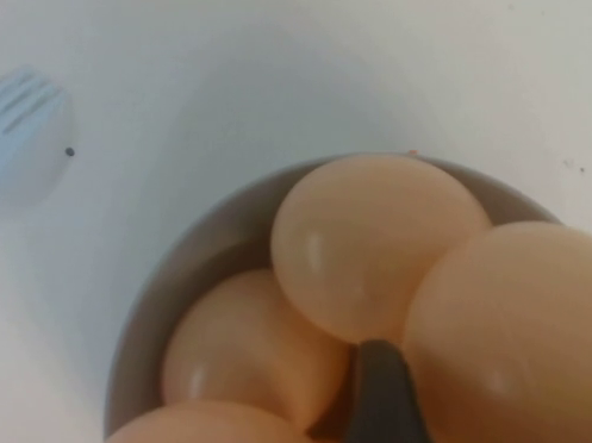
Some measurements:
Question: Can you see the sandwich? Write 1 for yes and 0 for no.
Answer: 0

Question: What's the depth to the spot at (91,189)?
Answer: ~9.0 inches

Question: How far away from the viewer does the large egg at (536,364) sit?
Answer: ~4.3 inches

